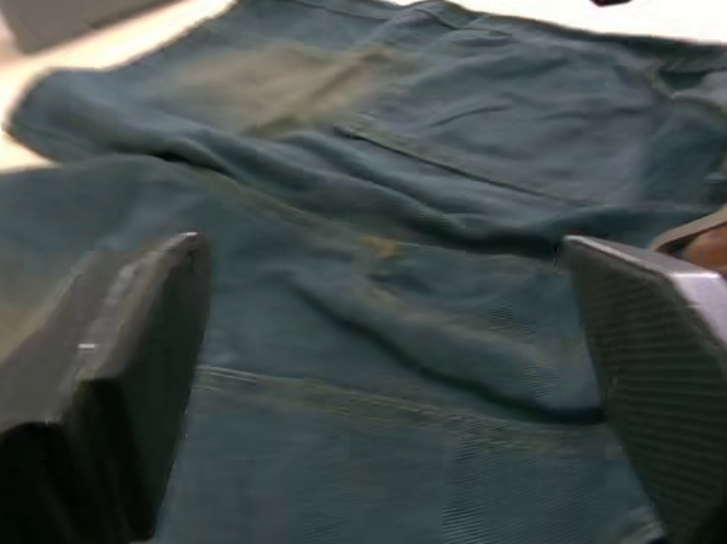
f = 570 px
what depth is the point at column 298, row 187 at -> 33.2 centimeters
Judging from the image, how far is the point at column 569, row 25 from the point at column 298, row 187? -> 29.2 centimeters
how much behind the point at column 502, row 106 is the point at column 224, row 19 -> 19.4 centimeters
